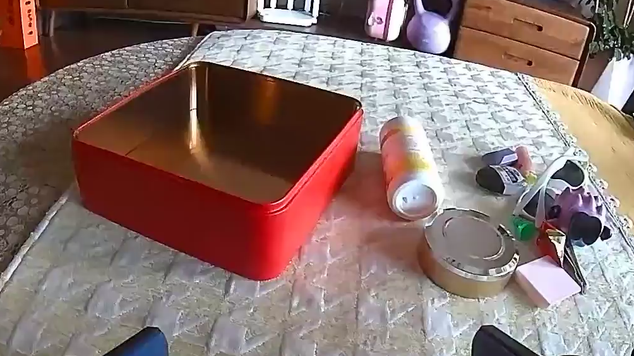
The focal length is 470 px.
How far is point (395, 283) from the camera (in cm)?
32.4
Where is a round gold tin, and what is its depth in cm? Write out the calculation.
Location: (470, 252)
Edges: (427, 223), (505, 286)
Span in the image = sqrt((505 - 427)**2 + (286 - 223)**2) = 100 px
Real span ~ 7.4 cm
Distance from the camera = focal length * real span / span in the image = 470 * 7.4 / 100 = 34.8 cm
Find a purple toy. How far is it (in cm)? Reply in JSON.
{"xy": [582, 211], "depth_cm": 35.7}
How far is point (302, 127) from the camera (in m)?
0.439
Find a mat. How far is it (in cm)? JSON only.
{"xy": [358, 334], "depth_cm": 28.7}
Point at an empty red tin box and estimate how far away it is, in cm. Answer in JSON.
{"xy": [225, 170], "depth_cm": 40.6}
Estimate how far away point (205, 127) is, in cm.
46.1
